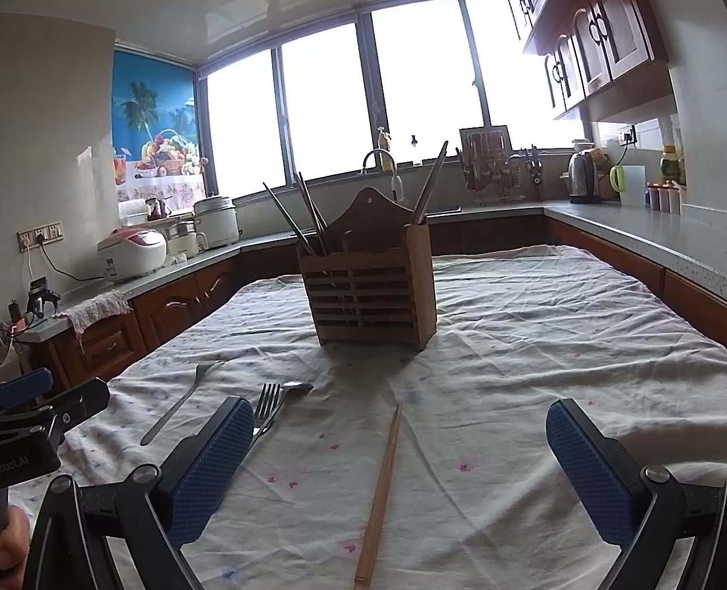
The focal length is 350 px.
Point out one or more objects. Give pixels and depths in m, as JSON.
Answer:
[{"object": "floral white cloth", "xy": [562, 351], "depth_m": 0.308}, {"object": "spoon", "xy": [296, 388], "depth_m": 0.338}, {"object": "wooden chopstick", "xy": [376, 517], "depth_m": 0.178}, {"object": "slatted wooden utensil holder", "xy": [371, 294], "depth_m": 0.397}, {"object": "lone fork", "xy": [179, 402], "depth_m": 0.348}]

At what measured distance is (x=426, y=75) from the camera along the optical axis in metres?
1.893

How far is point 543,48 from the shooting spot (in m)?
1.397

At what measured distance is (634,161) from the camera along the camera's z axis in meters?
1.215

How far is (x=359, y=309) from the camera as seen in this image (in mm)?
412

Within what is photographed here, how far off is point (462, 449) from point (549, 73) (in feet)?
6.774

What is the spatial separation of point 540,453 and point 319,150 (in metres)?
2.344

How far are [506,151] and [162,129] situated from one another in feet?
7.118

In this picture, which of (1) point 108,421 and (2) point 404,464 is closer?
(2) point 404,464

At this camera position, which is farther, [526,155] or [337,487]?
[526,155]

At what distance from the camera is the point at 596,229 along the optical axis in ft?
2.317

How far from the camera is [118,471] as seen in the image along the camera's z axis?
0.231 metres

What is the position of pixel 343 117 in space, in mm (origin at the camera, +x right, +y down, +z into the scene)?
(-151, -1167, 2120)

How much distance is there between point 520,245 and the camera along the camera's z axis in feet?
4.395

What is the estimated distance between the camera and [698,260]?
0.319 m

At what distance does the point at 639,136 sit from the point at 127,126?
2.775 m

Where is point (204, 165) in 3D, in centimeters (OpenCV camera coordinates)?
(-123.9, -97.8, 237.9)

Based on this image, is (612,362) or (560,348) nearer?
(612,362)
